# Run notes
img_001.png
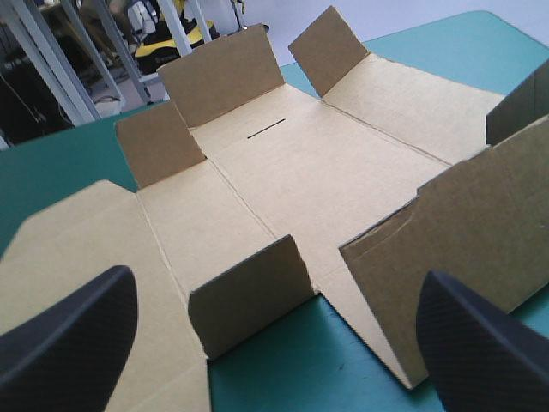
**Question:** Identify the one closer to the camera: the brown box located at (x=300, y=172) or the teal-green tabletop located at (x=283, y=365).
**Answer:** teal-green tabletop

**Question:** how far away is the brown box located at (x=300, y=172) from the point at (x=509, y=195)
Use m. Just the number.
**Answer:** 0.238

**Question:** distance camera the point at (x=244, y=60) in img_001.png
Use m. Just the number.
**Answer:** 0.609

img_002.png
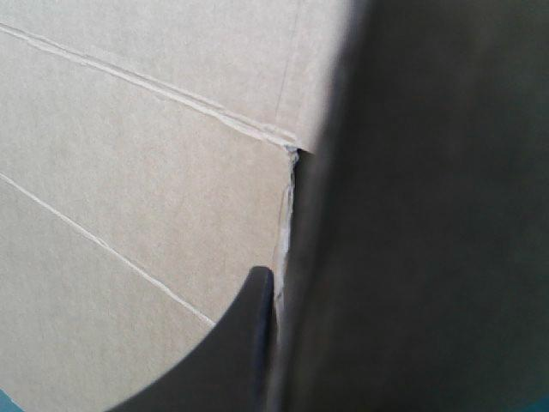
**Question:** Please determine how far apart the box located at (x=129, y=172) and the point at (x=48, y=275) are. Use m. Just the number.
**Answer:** 0.143

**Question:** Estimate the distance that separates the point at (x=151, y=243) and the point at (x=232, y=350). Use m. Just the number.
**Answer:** 0.161

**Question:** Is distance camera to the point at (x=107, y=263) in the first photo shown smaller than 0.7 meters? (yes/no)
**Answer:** Yes

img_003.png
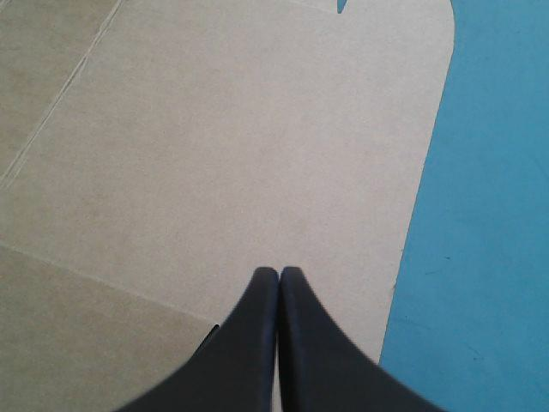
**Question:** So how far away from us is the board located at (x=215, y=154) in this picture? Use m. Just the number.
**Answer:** 0.317

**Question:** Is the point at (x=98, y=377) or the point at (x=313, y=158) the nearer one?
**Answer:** point at (x=98, y=377)

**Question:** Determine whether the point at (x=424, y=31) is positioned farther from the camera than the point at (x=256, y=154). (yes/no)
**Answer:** Yes

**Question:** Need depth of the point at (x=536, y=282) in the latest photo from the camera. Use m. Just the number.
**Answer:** 0.282

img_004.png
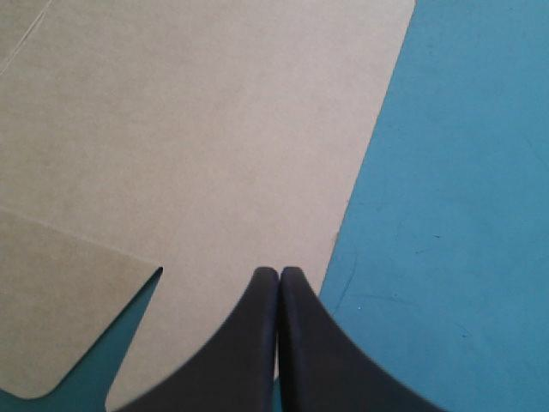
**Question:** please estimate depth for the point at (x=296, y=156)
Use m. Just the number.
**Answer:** 0.306

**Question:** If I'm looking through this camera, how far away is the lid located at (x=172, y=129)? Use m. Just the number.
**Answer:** 0.310

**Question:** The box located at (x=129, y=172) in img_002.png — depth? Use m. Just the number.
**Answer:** 0.222

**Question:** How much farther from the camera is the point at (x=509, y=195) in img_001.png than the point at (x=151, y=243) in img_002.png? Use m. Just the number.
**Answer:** 0.034

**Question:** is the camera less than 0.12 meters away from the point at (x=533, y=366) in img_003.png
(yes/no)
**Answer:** No

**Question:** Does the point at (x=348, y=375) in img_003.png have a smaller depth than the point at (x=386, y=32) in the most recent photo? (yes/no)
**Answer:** Yes

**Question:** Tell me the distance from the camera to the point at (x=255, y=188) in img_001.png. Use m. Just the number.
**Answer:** 0.471

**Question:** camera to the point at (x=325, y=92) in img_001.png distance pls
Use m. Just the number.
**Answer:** 0.555

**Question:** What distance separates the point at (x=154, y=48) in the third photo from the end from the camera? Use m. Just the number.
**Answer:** 0.186

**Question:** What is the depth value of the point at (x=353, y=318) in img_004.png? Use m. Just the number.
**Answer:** 0.264

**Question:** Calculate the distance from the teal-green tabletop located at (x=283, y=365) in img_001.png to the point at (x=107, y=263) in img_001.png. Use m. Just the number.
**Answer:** 0.235

